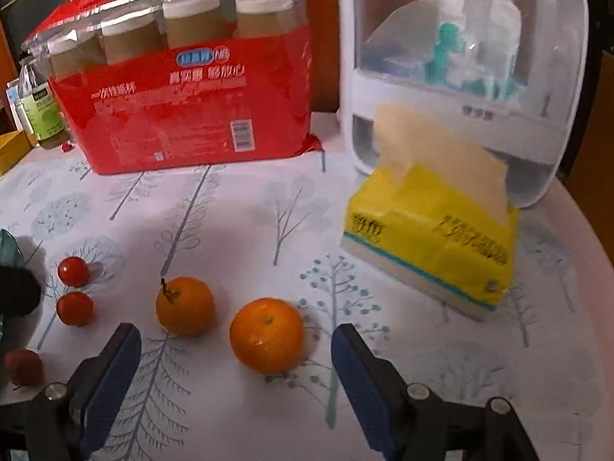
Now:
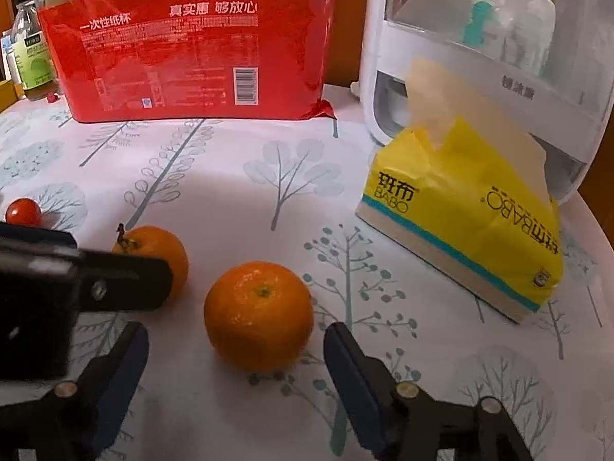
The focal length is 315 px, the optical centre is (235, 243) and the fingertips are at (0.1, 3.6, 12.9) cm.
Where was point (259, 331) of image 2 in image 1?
[268, 346]
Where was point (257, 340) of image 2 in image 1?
[267, 353]
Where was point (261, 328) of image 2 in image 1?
[269, 344]
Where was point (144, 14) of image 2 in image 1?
[147, 82]
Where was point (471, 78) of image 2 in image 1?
[432, 112]
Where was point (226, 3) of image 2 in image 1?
[217, 68]
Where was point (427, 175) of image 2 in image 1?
[391, 213]
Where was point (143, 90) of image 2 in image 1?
[154, 146]
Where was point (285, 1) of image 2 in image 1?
[267, 60]
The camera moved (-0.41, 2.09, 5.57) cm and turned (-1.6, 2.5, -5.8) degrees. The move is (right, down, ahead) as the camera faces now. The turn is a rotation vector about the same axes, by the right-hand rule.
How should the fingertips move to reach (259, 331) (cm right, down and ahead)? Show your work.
Match in image 1: (268, 346)
Lens distortion: small
With the camera's turn undone = (268, 346) rotated by (1.6, -2.5, 5.8) degrees = (244, 338)
Parallax in x = 244 - 259 = -15 px
Pixels from centre = 244 - 235 = 9 px
Depth = (focal length * move right - pixels from centre * move ahead) / parallax = (315 * (-0.41) - 9 * 5.57) / (-15) = (-129.15 - 50.13) / (-15) = -179.28 / (-15) = 12.0 cm
Right of the camera = (x - centre x) * depth / focal length = (259 - 235) * 12.0 / 315 = 0.9 cm
Down from the camera = (y - centre y) * depth / focal length = (331 - 243) * 12.0 / 315 = 3.4 cm
From the fingertips = (right, down, depth) - fingertips = (0.9, 3.4, 12.0) - (0.1, 3.6, 12.9) = (0.8, -0.2, -0.9) cm
If I closed now, would that point be between the fingertips? yes
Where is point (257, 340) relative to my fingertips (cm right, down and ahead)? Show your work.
Match in image 1: (267, 353)
Lens distortion: too large to triangulate
Depth: about 11.0 cm
Right of the camera = (x - centre x) * depth / focal length = (257 - 235) * 11.0 / 315 = 0.8 cm
Down from the camera = (y - centre y) * depth / focal length = (340 - 243) * 11.0 / 315 = 3.4 cm
From the fingertips = (right, down, depth) - fingertips = (0.8, 3.4, 11.0) - (0.1, 3.6, 12.9) = (0.7, -0.2, -1.9) cm
If I closed now, would that point be between the fingertips? yes
